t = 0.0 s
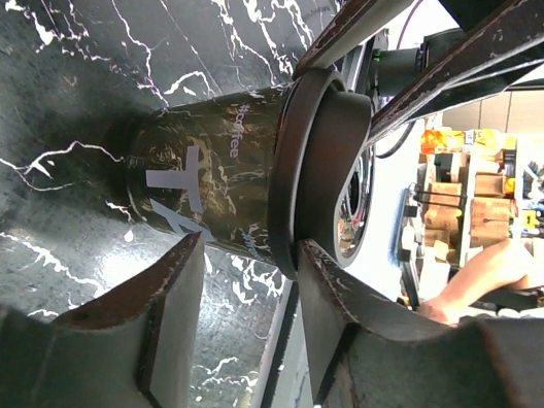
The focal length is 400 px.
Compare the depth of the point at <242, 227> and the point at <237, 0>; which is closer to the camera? the point at <242, 227>
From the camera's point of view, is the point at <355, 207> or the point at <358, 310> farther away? the point at <355, 207>
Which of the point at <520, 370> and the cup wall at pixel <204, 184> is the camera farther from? the cup wall at pixel <204, 184>
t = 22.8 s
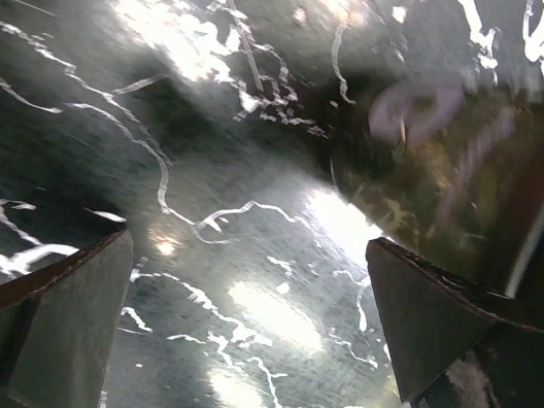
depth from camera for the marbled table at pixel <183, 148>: ~5.9 in
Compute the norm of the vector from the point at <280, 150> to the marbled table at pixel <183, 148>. ~1.7 in
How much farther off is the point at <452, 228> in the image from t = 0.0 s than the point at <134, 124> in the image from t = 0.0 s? ~144.1 in
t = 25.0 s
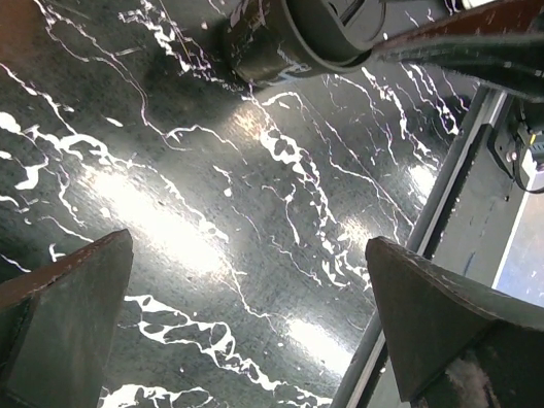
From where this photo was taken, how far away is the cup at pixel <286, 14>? ~8.5 in
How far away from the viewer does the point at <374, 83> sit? ~15.8 in
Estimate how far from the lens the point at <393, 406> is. ~16.0 in
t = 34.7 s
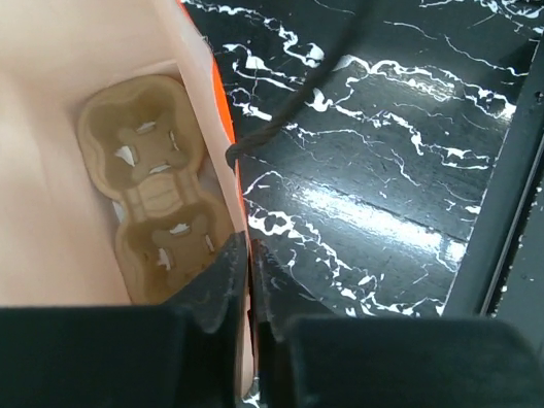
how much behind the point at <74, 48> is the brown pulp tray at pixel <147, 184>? ~2.8 in
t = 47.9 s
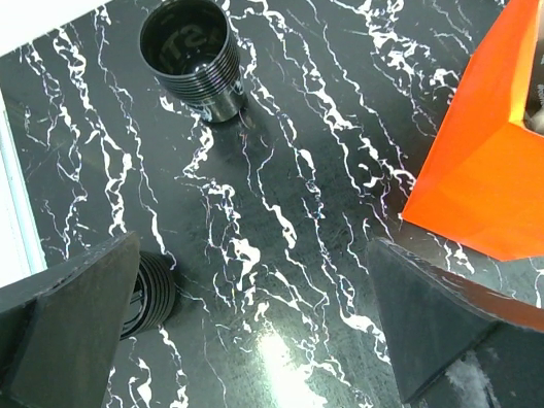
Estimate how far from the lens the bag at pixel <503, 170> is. ~9.1 in
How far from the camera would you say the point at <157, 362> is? ~17.5 in
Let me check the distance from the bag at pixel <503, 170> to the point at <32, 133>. ~21.7 in
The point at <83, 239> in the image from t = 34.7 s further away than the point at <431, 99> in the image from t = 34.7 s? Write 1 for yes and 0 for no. 0
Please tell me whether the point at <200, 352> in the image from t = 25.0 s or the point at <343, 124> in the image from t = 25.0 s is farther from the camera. the point at <343, 124> in the image from t = 25.0 s
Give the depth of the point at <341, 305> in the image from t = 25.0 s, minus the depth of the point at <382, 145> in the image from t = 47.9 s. -3.5 in
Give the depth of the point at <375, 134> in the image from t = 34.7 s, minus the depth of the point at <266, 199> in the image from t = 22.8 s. 8.6 in
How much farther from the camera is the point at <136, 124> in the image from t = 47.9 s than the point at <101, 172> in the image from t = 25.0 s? 10.0 in
